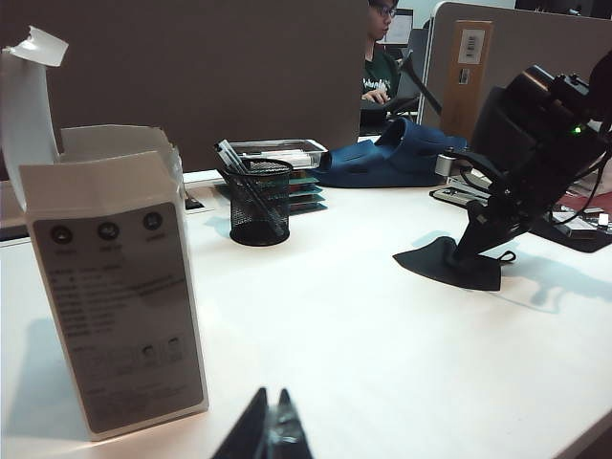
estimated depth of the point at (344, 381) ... 352 mm
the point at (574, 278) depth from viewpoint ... 524 mm
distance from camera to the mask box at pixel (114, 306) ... 254 mm
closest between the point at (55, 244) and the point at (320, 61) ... the point at (55, 244)
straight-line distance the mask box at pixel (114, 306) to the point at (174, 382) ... 72 mm
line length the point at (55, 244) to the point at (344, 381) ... 233 mm
